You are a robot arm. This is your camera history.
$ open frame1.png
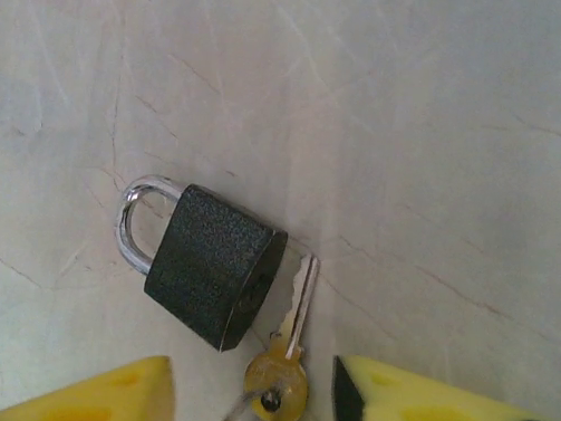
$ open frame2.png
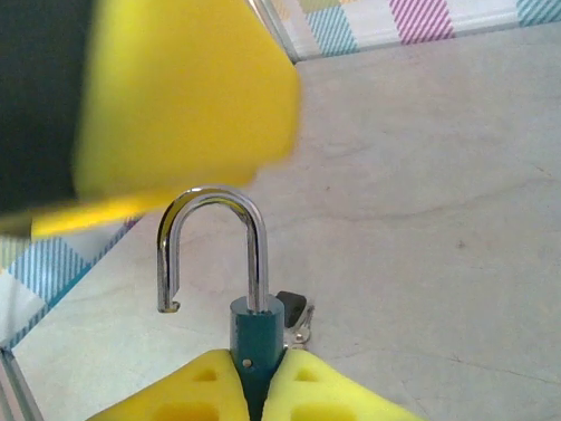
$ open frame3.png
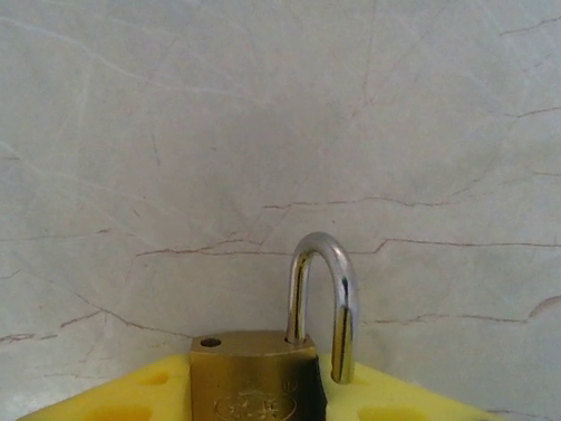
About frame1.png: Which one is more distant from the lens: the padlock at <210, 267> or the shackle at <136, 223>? Between the padlock at <210, 267> and the shackle at <136, 223>, the one lying at greater depth is the shackle.
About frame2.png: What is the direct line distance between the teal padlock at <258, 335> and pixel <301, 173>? The vector from the teal padlock at <258, 335> to pixel <301, 173> has a length of 0.492m.
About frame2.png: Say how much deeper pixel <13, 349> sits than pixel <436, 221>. The depth of pixel <13, 349> exceeds that of pixel <436, 221> by 0.183m.
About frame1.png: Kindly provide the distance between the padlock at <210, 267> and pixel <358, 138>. Taking depth into account, the padlock at <210, 267> and pixel <358, 138> are 0.044m apart.
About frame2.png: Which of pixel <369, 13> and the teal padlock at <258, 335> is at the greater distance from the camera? Comparing pixel <369, 13> with the teal padlock at <258, 335>, the object at greater depth is pixel <369, 13>.
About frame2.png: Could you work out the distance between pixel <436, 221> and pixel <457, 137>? The distance separating pixel <436, 221> and pixel <457, 137> is roughly 0.122m.
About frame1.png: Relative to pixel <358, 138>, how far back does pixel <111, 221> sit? Relative to the camera, pixel <111, 221> is deeper than pixel <358, 138> by 0.034m.
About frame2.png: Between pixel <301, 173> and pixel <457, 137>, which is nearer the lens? Comparing how far pixel <457, 137> and pixel <301, 173> are from the camera, the nearer is pixel <457, 137>.
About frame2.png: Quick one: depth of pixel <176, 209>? Looking through the camera, pixel <176, 209> is about 0.083m away.
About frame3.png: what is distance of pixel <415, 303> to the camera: Relative to the camera, pixel <415, 303> sits at a depth of 0.094m.
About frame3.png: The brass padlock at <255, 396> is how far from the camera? The brass padlock at <255, 396> appears at a camera distance of 0.081m.
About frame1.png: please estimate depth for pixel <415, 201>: The camera sees pixel <415, 201> at a depth of 0.094m.
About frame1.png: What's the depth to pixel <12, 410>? Pixel <12, 410> sits 0.065m from the camera.
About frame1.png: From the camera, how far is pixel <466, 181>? The camera depth at pixel <466, 181> is 0.090m.
